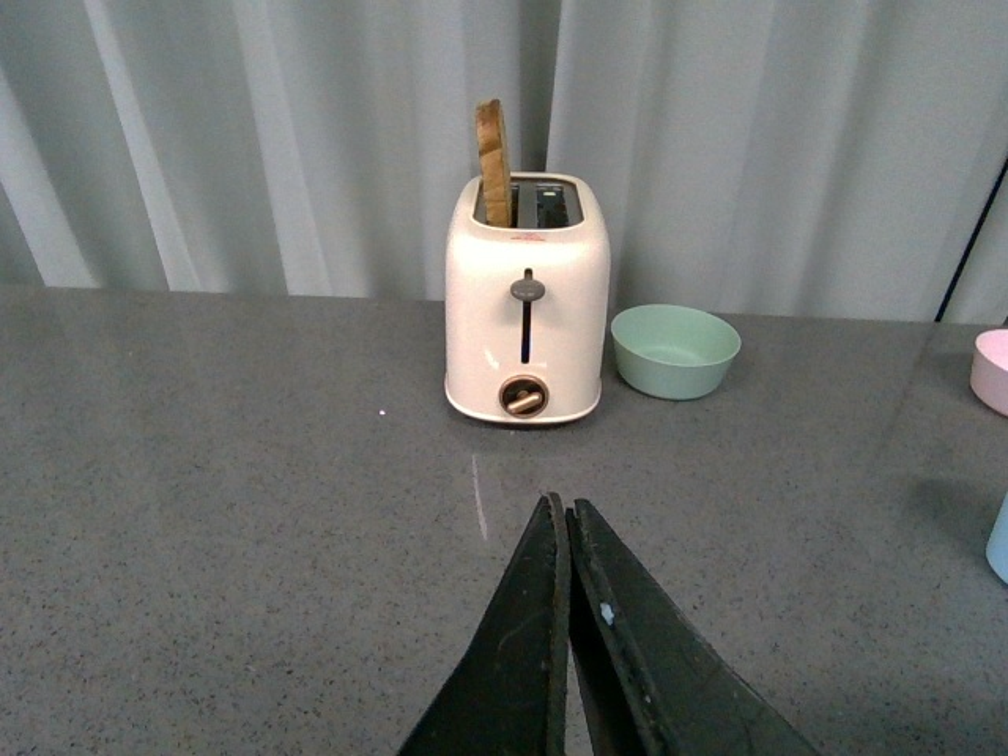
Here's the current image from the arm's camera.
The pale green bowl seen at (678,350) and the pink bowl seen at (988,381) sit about 27.9 cm from each other.
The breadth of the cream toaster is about 12.1 cm.
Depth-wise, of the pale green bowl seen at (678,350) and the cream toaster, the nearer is the cream toaster.
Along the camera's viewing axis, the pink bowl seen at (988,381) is 57.2 cm out.
